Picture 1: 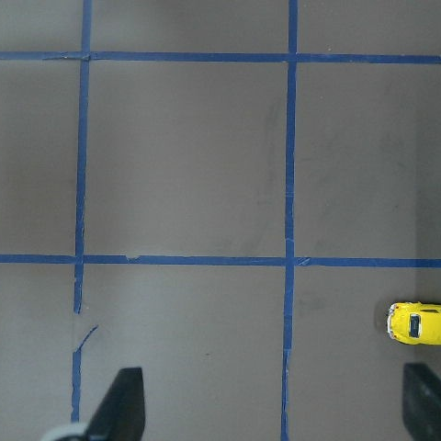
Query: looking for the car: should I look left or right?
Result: right
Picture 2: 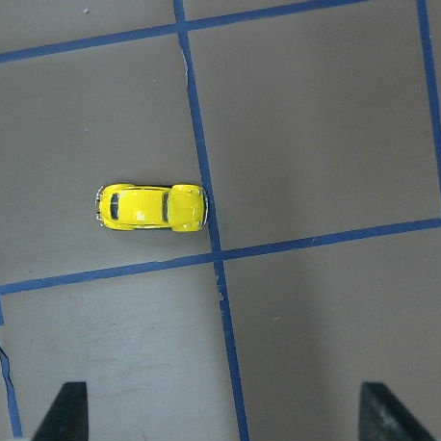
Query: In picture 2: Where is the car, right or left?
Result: left
